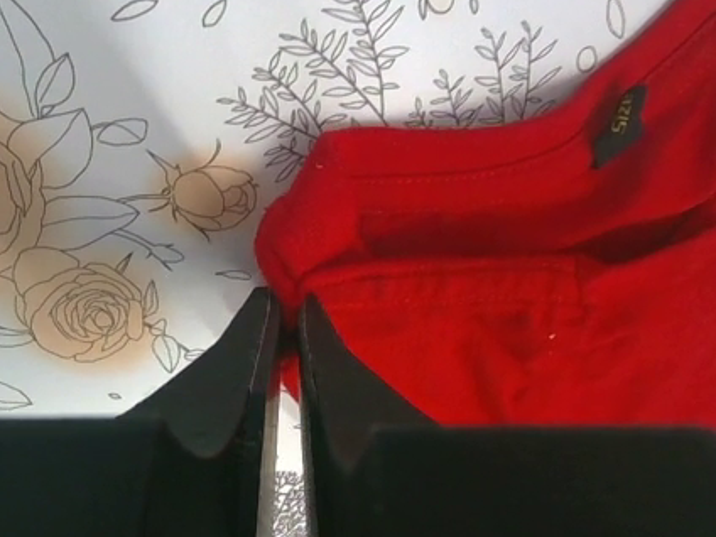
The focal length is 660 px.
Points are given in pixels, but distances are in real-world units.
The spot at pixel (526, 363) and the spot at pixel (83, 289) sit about 12.2cm from each other.
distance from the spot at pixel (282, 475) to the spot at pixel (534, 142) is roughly 11.8cm
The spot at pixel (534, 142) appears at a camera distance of 16.7cm.
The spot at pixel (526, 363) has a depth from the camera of 19.5cm.
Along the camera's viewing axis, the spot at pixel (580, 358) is 20.2cm out.
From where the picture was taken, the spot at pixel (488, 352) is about 18.7cm away.
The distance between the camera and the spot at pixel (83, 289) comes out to 14.3cm.
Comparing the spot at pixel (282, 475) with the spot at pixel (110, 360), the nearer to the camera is the spot at pixel (110, 360).
